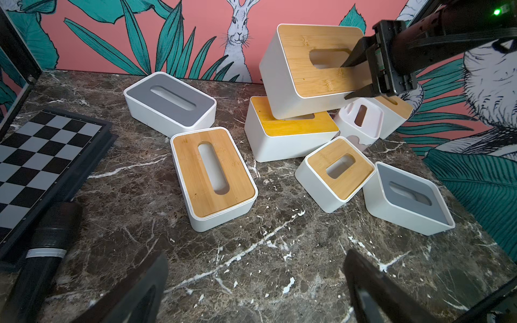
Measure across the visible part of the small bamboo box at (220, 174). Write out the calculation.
Physical span ≈ 12.4 cm
Edge pixels: (180, 185), (246, 167)
Apparent span = √((246 - 180)² + (185 - 167)²) = 68 px
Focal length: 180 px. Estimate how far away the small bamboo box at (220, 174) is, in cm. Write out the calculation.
Distance = focal length · physical span / apparent span = 180 · 12.4 / 68 = 32.8 cm
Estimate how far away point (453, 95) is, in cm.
60.7
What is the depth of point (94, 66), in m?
0.515
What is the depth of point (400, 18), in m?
0.658
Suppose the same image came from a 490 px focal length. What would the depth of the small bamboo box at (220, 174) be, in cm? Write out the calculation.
Distance = focal length · physical span / apparent span = 490 · 12.4 / 68 = 89.4 cm
